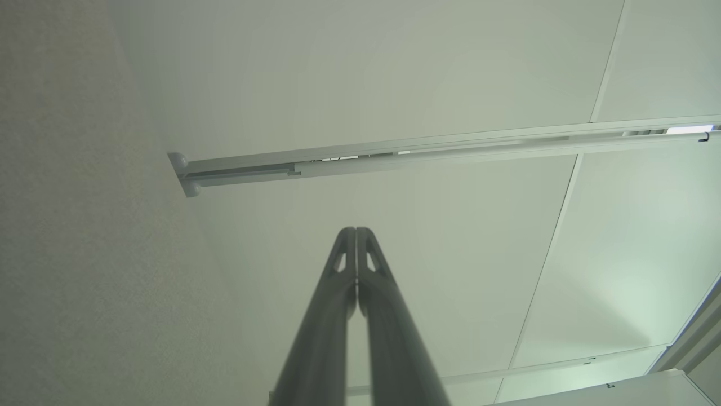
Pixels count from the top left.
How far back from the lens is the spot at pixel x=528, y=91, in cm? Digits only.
63.5
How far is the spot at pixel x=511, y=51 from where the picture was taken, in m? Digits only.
0.590
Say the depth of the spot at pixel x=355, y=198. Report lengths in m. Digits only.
0.745
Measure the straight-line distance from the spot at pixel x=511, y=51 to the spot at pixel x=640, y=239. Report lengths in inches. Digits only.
31.7
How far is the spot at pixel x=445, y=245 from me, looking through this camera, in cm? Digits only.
84.0
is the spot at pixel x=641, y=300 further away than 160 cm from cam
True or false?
false
